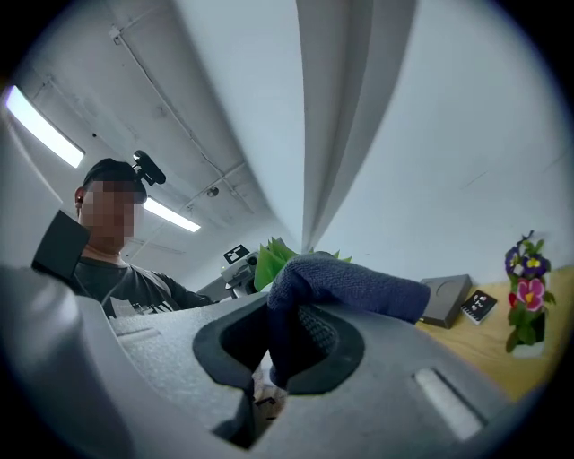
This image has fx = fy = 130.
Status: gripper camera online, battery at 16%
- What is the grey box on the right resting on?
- The grey box is resting on a yellowish tabletop.
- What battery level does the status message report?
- The status message reports a battery level of 16%.
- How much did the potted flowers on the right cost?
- The photo can't show what the flowers cost.
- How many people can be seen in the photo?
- There is one person in the photo.
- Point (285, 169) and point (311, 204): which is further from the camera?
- Point (311, 204) is further away.
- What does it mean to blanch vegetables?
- Boiling them briefly, then cooling them in ice water.
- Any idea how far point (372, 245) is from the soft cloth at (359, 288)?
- Around 779 millimetres.
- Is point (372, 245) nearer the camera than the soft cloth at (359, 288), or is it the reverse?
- The soft cloth at (359, 288), it seems.
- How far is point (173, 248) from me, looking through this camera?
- Roughly 2944 millimetres.
